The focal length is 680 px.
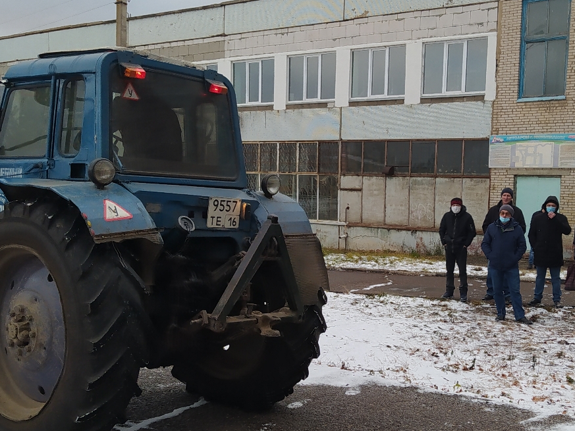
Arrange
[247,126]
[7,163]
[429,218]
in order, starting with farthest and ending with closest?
[247,126] → [429,218] → [7,163]

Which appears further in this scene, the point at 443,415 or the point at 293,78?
the point at 293,78

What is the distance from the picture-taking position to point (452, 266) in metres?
12.4

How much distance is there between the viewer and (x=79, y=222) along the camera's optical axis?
4188mm

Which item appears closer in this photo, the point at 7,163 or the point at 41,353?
the point at 41,353

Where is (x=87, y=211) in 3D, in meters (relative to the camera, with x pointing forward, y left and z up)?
(4.07, 1.15, 0.02)

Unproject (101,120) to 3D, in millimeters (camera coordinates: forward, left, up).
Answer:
(4666, 1221, 625)

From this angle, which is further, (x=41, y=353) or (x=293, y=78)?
(x=293, y=78)

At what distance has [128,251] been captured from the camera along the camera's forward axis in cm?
435

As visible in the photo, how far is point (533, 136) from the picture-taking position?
1788cm

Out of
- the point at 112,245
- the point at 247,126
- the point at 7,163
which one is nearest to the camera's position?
the point at 112,245

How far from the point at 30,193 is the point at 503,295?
7.65 metres

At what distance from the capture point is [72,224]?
13.6ft

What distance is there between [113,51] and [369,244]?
17097mm

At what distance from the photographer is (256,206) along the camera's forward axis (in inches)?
199

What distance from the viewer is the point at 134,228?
4142 mm

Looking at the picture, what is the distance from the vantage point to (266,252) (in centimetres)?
456

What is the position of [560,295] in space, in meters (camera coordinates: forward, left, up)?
(11.11, -4.60, -1.34)

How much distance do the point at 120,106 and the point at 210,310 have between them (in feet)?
5.00

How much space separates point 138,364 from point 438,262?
587 inches

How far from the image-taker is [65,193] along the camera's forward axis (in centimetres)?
417

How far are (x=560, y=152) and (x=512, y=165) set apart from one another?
132 cm

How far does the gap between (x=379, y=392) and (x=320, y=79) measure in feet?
56.1
